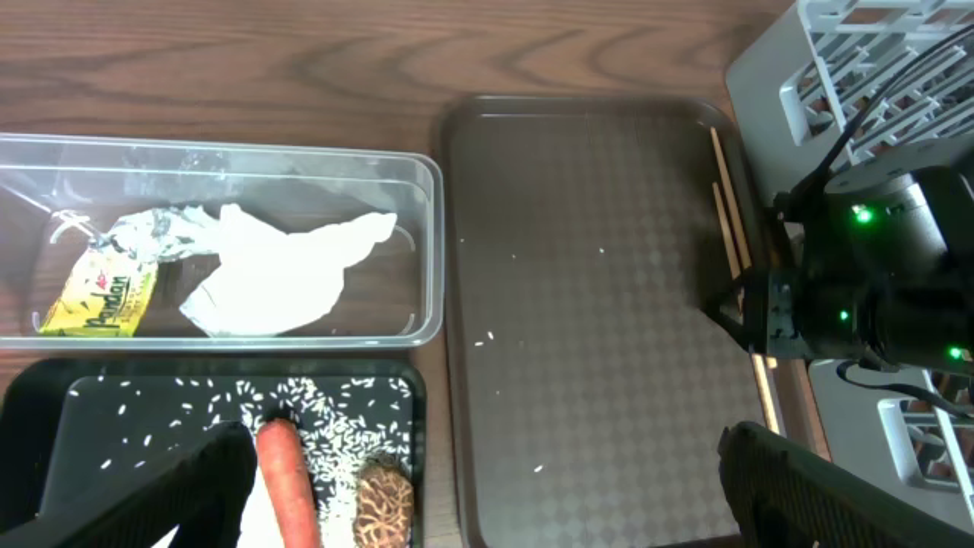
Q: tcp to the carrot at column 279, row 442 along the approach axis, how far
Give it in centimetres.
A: About 18.2 cm
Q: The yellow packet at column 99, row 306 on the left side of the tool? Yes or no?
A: Yes
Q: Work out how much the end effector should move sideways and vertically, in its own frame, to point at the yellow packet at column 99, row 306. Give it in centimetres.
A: 26.1 cm to the left, then 9.1 cm down
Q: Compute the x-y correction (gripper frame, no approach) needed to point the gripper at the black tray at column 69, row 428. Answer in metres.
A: 0.299 m to the left, then 0.179 m down
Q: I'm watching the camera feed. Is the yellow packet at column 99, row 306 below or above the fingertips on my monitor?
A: Above
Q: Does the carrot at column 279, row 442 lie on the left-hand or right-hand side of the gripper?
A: Left
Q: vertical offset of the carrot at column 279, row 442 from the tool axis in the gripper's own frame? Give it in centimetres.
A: 18.1 cm down
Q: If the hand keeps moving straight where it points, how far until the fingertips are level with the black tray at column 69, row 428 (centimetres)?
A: About 19.2 cm
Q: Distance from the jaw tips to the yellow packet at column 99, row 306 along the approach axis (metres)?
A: About 0.212 m
